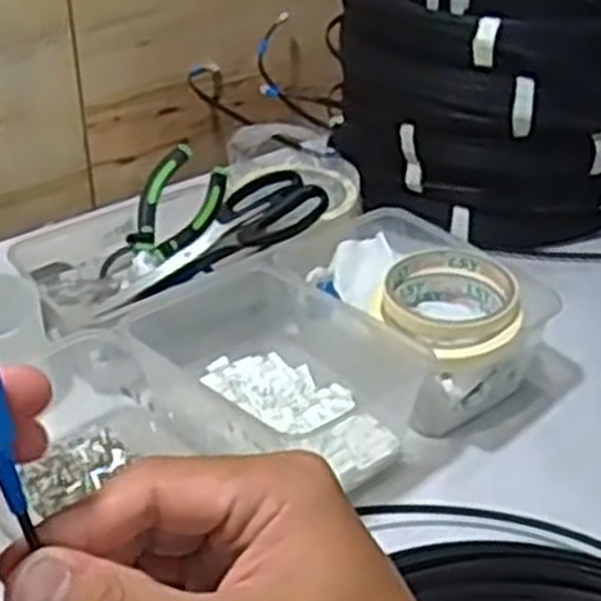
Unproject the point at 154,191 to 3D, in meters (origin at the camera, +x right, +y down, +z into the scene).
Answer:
(-0.105, -0.078, 0.733)

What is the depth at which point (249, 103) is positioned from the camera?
1.089 metres

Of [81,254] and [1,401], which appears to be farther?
[81,254]

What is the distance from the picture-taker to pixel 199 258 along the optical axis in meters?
0.710

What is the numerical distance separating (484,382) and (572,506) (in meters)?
0.092

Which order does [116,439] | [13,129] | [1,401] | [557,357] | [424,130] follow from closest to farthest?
[1,401] < [116,439] < [557,357] < [424,130] < [13,129]

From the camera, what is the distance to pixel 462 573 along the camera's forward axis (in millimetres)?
502

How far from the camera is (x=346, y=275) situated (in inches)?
27.56

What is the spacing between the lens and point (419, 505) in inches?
22.58

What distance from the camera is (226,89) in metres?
1.081

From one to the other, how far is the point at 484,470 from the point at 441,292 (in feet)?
0.428

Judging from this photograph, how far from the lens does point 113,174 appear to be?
1041mm

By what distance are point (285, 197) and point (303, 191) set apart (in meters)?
0.013

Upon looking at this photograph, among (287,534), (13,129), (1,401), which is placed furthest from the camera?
(13,129)

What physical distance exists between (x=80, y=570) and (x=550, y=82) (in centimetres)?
55.5

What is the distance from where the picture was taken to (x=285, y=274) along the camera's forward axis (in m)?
0.677

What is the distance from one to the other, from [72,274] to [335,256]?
7.55 inches

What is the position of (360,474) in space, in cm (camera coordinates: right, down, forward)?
(3.5, 10.2, 58.5)

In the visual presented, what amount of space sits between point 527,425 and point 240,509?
1.291 feet

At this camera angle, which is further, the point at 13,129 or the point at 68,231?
the point at 13,129

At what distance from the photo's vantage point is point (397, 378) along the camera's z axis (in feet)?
2.030

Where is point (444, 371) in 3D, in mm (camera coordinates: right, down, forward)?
(87, 43, 599)
